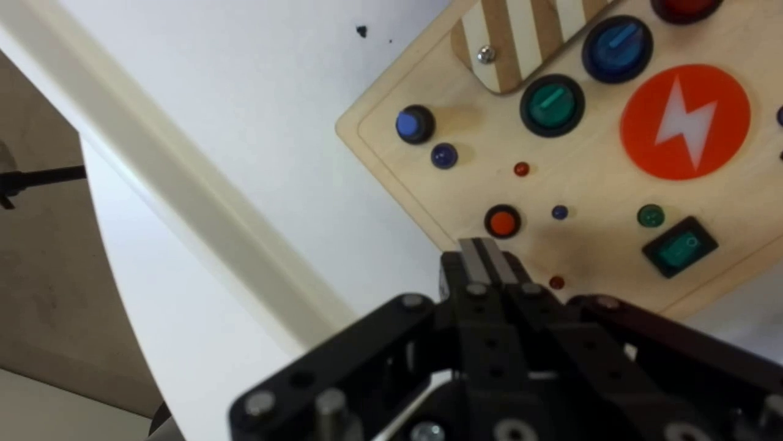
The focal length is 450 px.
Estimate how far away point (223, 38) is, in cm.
22.8
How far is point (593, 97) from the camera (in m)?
0.164
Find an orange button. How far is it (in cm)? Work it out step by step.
Pixel: (502, 222)
Opposite edges: (484, 221), (520, 221)
Size in the image = 520 - 484 = 36 px
Real size ≈ 1.4 cm
Depth = focal length * real size / size in the image = 450 * 1.4 / 36 = 17.5 cm
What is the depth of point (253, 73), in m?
0.229
